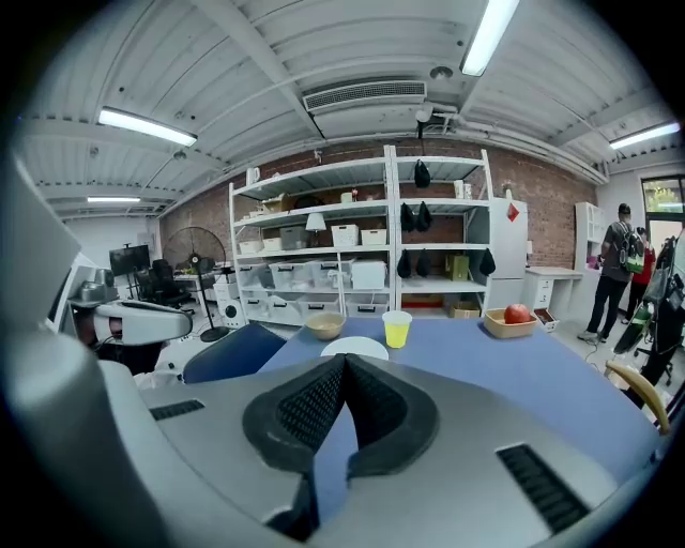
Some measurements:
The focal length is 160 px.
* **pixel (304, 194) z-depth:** 7.0 ft
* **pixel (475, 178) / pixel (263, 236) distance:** 10.6 ft
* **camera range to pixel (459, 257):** 5.1 ft
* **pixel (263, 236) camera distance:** 7.9 ft
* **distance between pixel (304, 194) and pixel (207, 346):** 7.8 ft
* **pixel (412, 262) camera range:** 6.6 ft
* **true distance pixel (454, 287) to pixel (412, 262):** 2.2 ft
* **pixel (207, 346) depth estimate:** 4.9 ft
